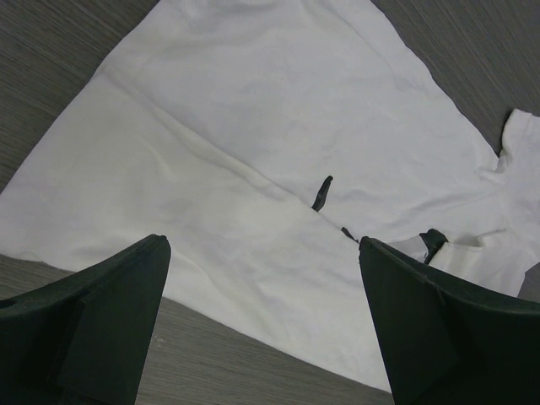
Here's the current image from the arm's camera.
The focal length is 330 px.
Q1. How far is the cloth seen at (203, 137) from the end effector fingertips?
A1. 5.2 in

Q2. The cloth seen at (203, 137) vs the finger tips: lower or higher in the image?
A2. higher

